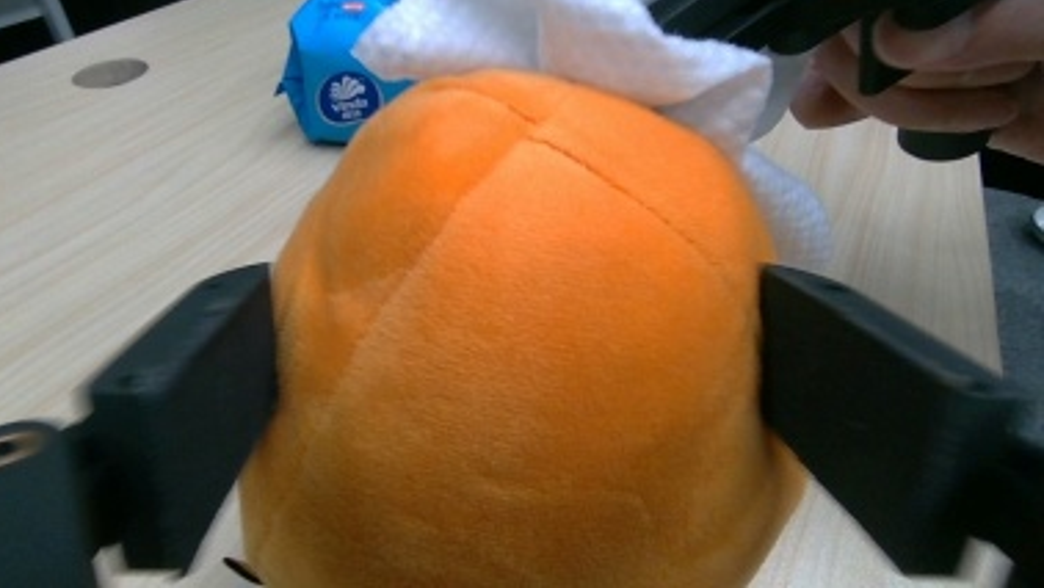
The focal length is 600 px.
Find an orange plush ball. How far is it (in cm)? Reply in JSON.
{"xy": [517, 443], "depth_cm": 7.4}
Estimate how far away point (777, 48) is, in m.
0.12
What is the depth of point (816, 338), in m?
0.08
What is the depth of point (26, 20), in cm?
172.0
